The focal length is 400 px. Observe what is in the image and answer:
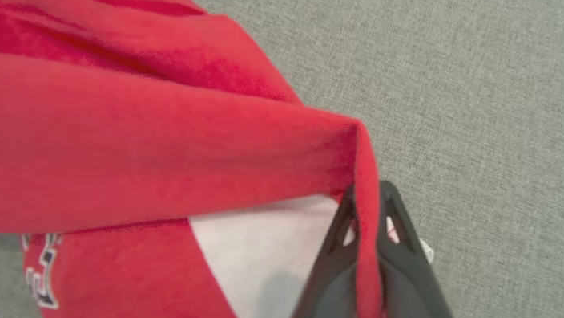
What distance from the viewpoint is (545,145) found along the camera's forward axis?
0.158 metres

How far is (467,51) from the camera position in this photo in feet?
0.570

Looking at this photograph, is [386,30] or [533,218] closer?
[533,218]

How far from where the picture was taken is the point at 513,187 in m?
0.152

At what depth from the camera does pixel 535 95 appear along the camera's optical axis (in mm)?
166

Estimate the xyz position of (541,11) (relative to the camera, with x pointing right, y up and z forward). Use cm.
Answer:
(13.4, 7.7, 18.4)

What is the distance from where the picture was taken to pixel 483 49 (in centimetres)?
17.4

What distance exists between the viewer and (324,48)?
172 mm

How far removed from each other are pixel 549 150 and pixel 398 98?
0.072 meters

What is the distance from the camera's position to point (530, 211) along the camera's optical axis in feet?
0.488

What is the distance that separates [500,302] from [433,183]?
0.170 ft

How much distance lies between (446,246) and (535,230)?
0.132 ft

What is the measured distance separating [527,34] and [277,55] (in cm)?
12.5

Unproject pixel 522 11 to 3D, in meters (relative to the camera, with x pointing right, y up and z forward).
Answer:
(0.122, 0.076, 0.183)

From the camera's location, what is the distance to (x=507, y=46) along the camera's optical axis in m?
0.175

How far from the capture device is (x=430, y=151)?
0.157m

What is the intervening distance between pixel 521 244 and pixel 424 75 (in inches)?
3.25

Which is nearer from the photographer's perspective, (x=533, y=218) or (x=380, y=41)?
(x=533, y=218)

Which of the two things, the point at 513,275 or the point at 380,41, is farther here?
the point at 380,41

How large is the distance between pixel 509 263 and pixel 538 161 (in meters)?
0.048

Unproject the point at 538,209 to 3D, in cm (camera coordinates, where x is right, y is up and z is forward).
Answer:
(10.7, -2.2, 14.9)
